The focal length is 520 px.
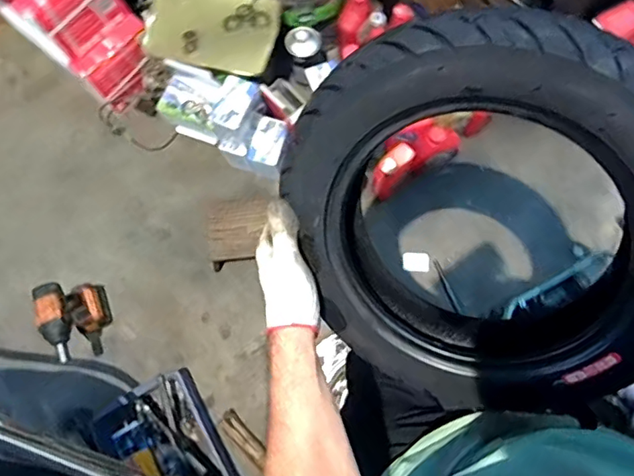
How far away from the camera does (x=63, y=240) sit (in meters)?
1.54

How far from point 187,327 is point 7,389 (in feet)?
1.68

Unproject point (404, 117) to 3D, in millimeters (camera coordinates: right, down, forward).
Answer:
(74, -102, 428)

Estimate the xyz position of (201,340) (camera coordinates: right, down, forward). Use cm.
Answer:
(-30.9, 27.2, 147.4)

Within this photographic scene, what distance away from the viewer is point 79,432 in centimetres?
144.5

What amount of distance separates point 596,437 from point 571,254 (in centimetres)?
116.9

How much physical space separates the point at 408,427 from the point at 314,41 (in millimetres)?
1063

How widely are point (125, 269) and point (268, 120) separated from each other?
1.918ft

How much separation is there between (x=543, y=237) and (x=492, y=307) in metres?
0.27

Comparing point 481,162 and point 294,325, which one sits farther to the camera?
point 481,162

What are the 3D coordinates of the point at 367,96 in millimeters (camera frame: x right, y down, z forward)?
(42, -116, 418)

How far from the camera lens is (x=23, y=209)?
155.8 centimetres

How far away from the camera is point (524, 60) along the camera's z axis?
356 mm

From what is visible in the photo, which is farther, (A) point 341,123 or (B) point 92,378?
(B) point 92,378

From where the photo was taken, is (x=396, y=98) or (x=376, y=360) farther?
(x=376, y=360)

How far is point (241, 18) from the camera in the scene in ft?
4.28

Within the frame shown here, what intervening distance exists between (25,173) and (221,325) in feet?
2.42

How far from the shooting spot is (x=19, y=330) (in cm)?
151.2

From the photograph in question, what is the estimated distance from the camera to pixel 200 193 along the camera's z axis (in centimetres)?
160.6

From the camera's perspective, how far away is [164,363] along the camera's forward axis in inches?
57.18

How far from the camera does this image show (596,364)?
1.528 ft

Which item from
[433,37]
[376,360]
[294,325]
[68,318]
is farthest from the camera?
[68,318]

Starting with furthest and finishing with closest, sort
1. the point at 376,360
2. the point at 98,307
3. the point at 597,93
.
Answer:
the point at 98,307 → the point at 376,360 → the point at 597,93
